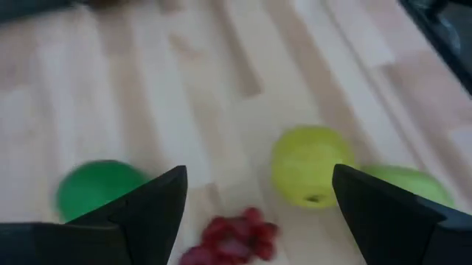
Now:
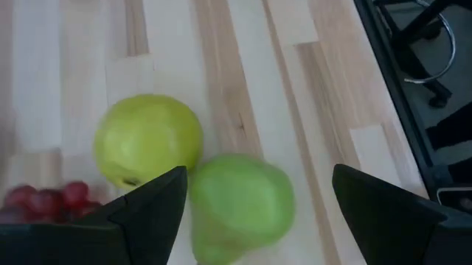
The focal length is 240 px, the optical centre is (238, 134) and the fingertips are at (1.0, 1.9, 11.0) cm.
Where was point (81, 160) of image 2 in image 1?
[235, 189]
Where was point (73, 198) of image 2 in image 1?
[255, 221]
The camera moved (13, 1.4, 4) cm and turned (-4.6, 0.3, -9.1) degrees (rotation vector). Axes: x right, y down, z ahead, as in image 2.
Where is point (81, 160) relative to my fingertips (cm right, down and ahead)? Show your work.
In image 1: (235, 189)
Lens distortion: small
Without the rotation = (235, 189) rotated by (4.6, -0.3, 9.1) degrees = (227, 168)
Shift in x = 227 − 81 = 146 px
Pixels from centre = 227 − 238 = -11 px
Depth = (focal length × move right − pixels from centre × move ahead) ÷ shift = (240 × 13 − (-11) × 4) ÷ 146 = (3120 − (-44)) ÷ 146 = 3164 ÷ 146 = 21.7 cm
Right of the camera ≈ -14.4 cm
Down from the camera ≈ 2.3 cm
Offset = (right, down, depth) − fingertips = (-14.4, 2.3, 21.7) − (1.0, 1.9, 11.0) = (-15.4, 0.4, 10.7) cm
Is that point where the fingertips would close? no
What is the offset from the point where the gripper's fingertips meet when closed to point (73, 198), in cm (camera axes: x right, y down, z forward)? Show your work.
In image 1: (255, 221)
Lens distortion: small
Without the rotation = (255, 221) rotated by (4.6, -0.3, 9.1) degrees = (241, 201)
Shift in x = 241 − 73 = 168 px
Pixels from centre = 241 − 238 = 3 px
Depth = (focal length × move right − pixels from centre × move ahead) ÷ shift = (240 × 13 − 3 × 4) ÷ 168 = (3120 − 12) ÷ 168 = 3108 ÷ 168 = 18.5 cm
Right of the camera ≈ -12.9 cm
Down from the camera ≈ 5.0 cm
Offset = (right, down, depth) − fingertips = (-12.9, 5.0, 18.5) − (1.0, 1.9, 11.0) = (-13.9, 3.1, 7.5) cm
Is that point where the fingertips would close? no
